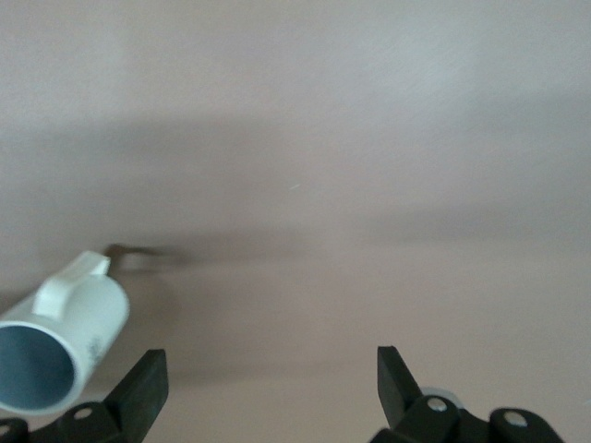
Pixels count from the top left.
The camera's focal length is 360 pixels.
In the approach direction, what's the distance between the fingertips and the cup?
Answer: 8.3 centimetres.
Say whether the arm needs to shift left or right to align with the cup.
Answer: Left.
